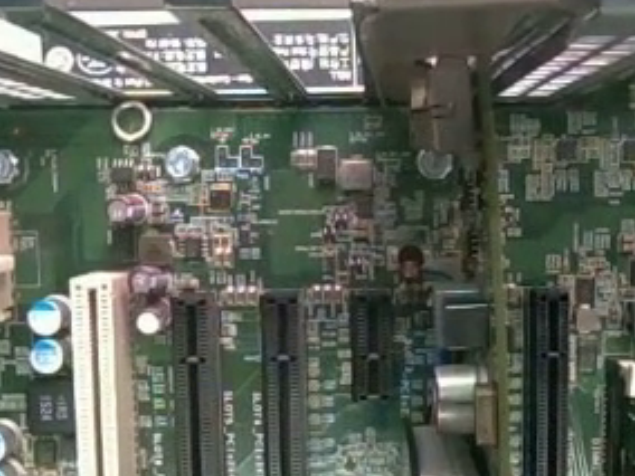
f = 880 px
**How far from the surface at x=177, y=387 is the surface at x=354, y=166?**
About 67 mm.

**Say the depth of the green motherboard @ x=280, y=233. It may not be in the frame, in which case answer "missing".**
About 210 mm.

